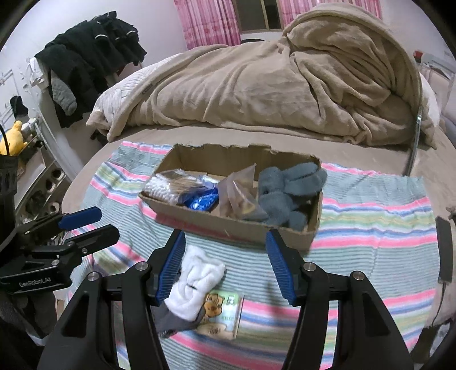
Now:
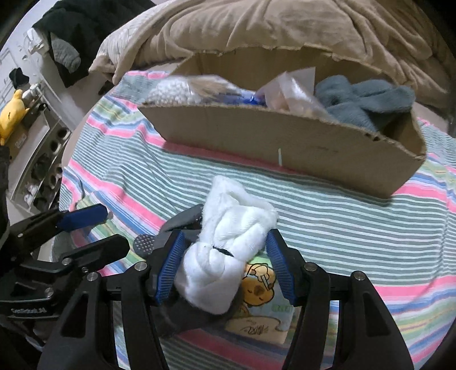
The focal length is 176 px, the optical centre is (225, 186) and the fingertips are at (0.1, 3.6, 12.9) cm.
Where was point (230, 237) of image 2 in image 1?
[196, 280]
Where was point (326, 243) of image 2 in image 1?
[254, 282]
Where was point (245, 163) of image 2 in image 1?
[207, 234]
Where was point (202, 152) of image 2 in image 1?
[181, 225]
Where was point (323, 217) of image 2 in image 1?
[253, 267]
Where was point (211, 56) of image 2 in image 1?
[186, 149]
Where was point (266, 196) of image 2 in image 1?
[219, 255]
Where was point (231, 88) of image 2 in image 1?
[198, 182]
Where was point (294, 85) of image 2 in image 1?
[235, 188]
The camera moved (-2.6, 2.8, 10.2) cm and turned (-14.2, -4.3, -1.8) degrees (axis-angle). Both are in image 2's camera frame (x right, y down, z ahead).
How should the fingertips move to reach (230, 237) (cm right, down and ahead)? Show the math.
Same point in image 1: (196, 280)
Lens distortion: too large to triangulate
Depth by eye ≈ 10.4 cm
Right of the camera = (x − centre x) × depth / focal length = (230 − 225) × 10.4 / 176 = 0.3 cm
Down from the camera = (y − centre y) × depth / focal length = (237 − 186) × 10.4 / 176 = 3.0 cm
Offset = (right, down, depth) − fingertips = (0.3, 3.0, 10.4) − (0.1, 3.6, 12.9) = (0.2, -0.6, -2.5) cm
Between the fingers? maybe
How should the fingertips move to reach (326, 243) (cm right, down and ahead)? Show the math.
Same point in image 1: (254, 282)
Lens distortion: too large to triangulate
Depth by eye ≈ 11.3 cm
Right of the camera ≈ 7.7 cm
Down from the camera ≈ 4.3 cm
Offset = (right, down, depth) − fingertips = (7.7, 4.3, 11.3) − (0.1, 3.6, 12.9) = (7.6, 0.7, -1.6) cm
Between the fingers? no
